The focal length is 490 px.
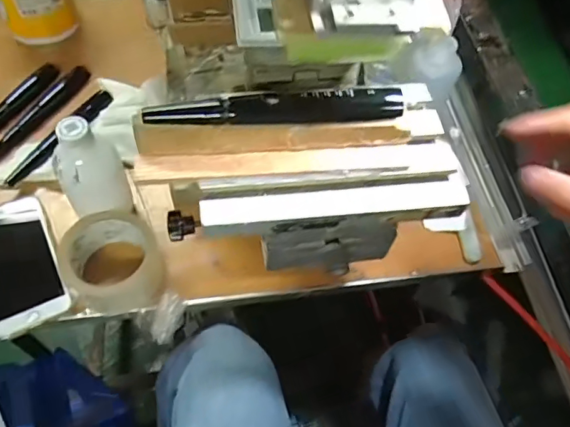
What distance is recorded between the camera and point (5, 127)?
2.076 feet

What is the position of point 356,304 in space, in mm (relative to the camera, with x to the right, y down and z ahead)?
(150, 191, 1038)

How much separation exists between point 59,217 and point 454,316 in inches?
38.00

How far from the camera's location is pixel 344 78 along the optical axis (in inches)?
17.97

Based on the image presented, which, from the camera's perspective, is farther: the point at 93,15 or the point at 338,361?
the point at 338,361

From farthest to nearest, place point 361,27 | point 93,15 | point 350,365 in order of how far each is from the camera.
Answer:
1. point 350,365
2. point 93,15
3. point 361,27

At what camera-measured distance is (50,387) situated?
2.233 feet

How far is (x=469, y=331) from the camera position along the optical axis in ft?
3.976

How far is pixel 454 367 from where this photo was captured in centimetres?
59.8

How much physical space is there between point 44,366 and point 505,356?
3.206 feet

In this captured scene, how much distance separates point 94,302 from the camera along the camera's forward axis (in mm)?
507

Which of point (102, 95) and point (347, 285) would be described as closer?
point (347, 285)

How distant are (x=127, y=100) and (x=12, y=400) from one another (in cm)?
38.7

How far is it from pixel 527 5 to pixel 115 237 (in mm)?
630

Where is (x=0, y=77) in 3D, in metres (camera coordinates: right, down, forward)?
(-0.389, -0.187, 0.679)

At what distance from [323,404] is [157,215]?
690mm

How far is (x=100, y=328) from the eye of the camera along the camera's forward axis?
3.384ft

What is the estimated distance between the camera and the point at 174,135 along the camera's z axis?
344 millimetres

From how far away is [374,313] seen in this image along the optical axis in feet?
3.433

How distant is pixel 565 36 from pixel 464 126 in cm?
17.2

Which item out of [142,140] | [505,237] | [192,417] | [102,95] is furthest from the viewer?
[102,95]

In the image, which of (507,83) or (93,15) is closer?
(507,83)

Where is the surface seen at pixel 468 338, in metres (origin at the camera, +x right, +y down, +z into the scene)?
(0.449, 0.307, 1.213)
